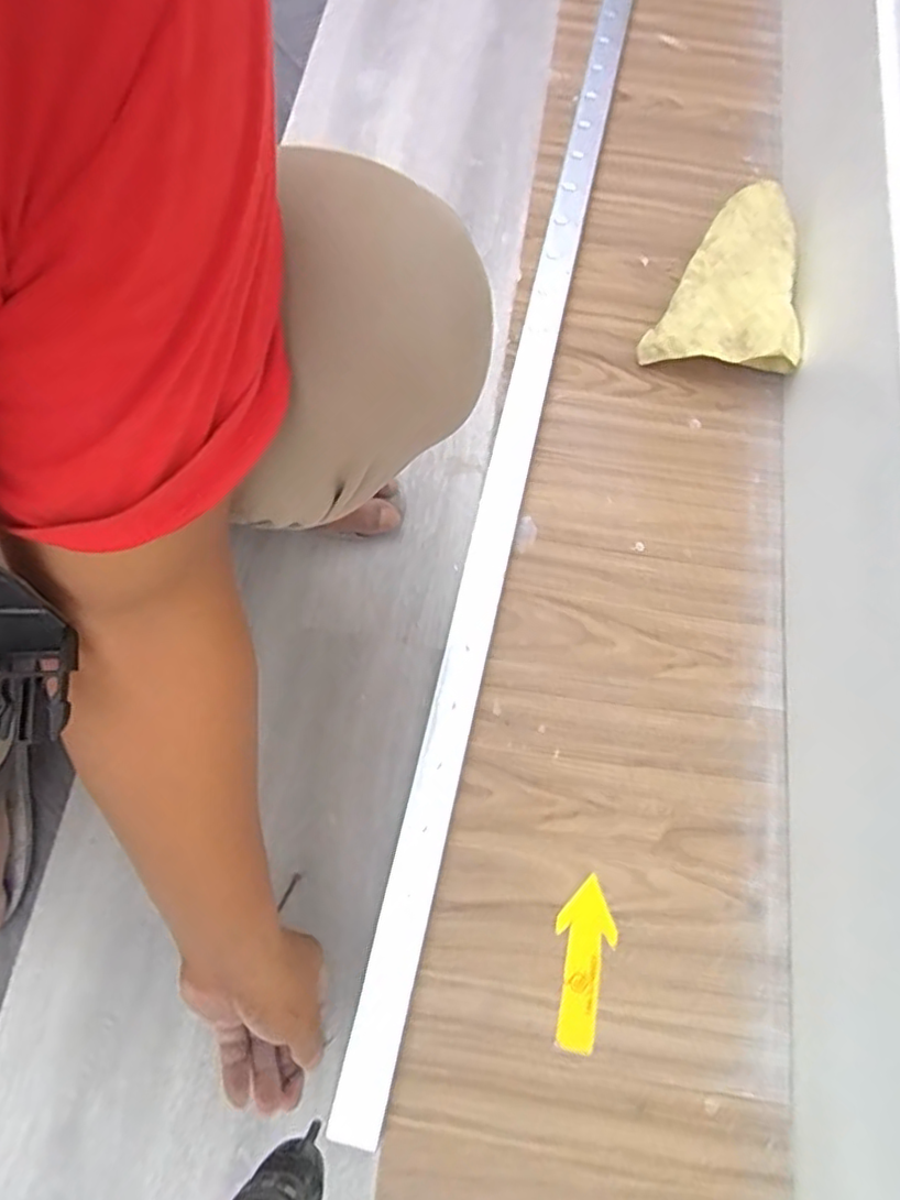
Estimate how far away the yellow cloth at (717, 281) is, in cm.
70.9
